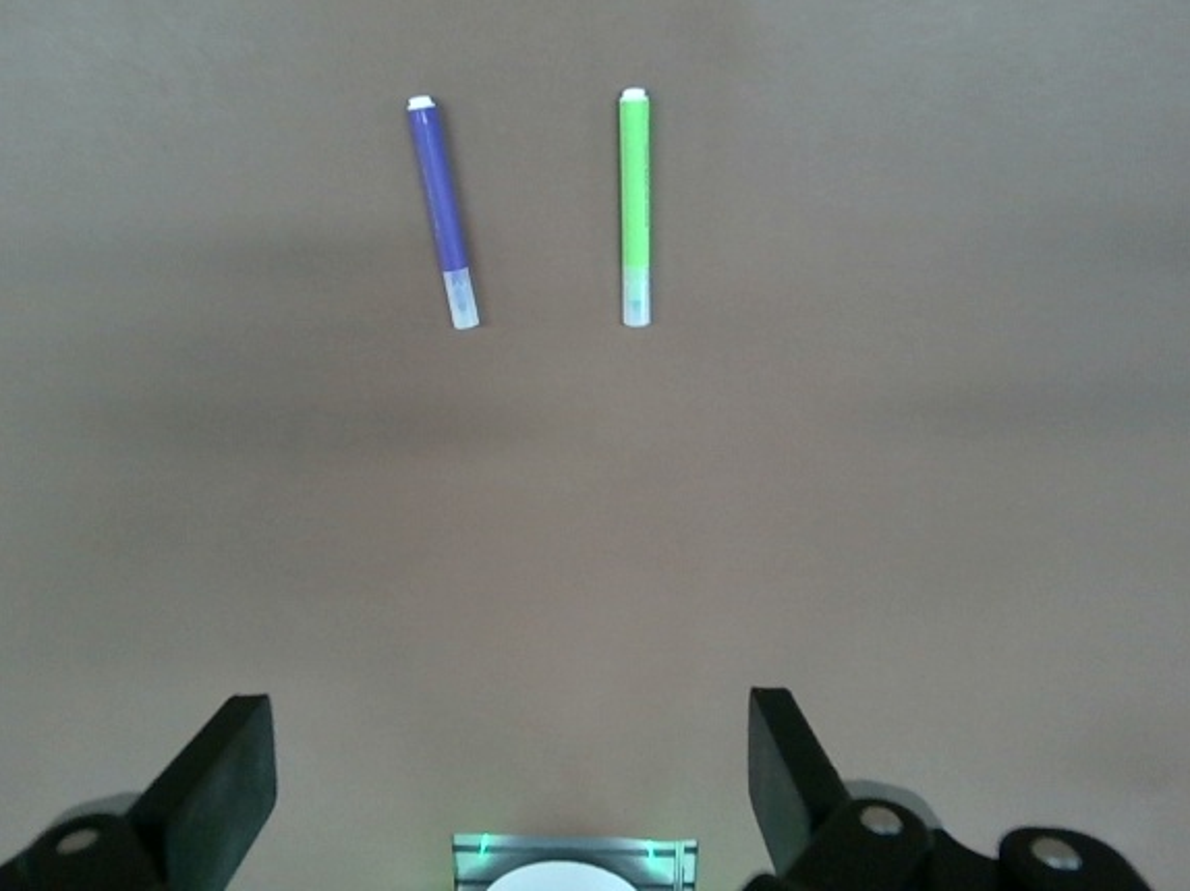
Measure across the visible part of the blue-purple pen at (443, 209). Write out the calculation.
True size: about 13.3 cm
Opposite edges: (419, 96), (469, 326)
Size in pixels = sqrt((469 - 419)^2 + (326 - 96)^2) = 235 px
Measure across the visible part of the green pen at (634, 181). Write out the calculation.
True size: about 13.4 cm
Opposite edges: (634, 88), (634, 326)
Size in pixels = 326 - 88 = 238 px
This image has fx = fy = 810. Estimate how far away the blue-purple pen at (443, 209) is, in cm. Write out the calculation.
Distance from the camera = focal length * true size / size in pixels = 810 * 13.3 / 235 = 45.8 cm
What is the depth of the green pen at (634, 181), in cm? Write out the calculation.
Distance from the camera = focal length * true size / size in pixels = 810 * 13.4 / 238 = 45.6 cm
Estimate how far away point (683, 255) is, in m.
0.47
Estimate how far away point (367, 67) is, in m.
0.44
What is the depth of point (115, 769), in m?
0.63
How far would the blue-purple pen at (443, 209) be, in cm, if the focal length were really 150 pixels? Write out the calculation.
Distance from the camera = focal length * true size / size in pixels = 150 * 13.3 / 235 = 8.5 cm
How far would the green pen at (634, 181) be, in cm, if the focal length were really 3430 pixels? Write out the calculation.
Distance from the camera = focal length * true size / size in pixels = 3430 * 13.4 / 238 = 193.1 cm
